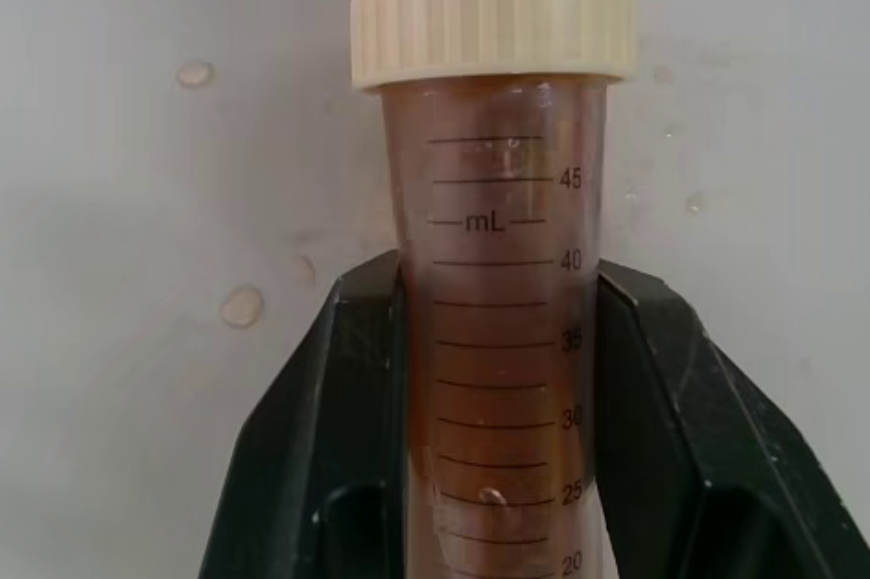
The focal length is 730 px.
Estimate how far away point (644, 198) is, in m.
0.10
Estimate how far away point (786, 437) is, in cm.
6.7
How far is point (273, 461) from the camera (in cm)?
6.8
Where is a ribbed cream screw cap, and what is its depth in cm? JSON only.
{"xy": [513, 13], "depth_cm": 7.7}
